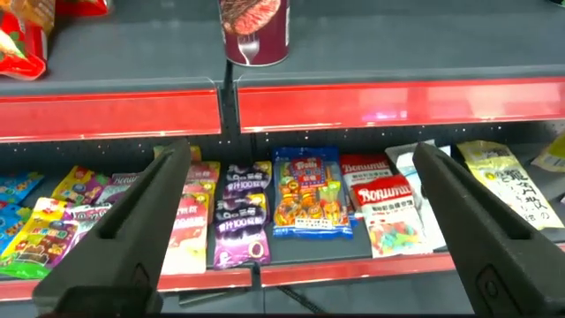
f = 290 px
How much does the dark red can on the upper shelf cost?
I can't tell the can's price from this photo.
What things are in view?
Snack and candy bags, a can, shelves with colored edges, and black gripper fingers.
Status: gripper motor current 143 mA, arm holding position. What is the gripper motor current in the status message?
The gripper motor current is 143 mA.
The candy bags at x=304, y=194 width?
150 mm.
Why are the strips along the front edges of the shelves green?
The strips along the front edges of the shelves are red, not green.
